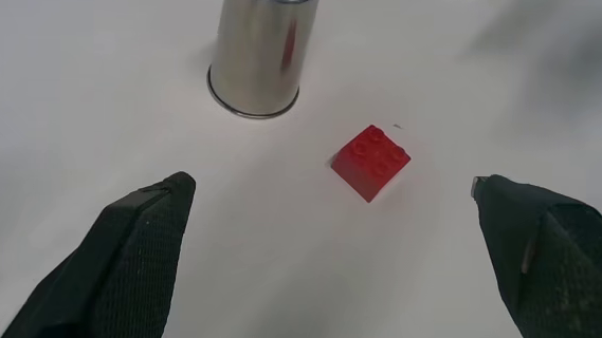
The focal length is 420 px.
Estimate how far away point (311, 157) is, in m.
0.242
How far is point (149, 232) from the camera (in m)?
0.074
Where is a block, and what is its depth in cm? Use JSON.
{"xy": [371, 162], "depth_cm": 23.0}
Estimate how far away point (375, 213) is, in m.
0.228
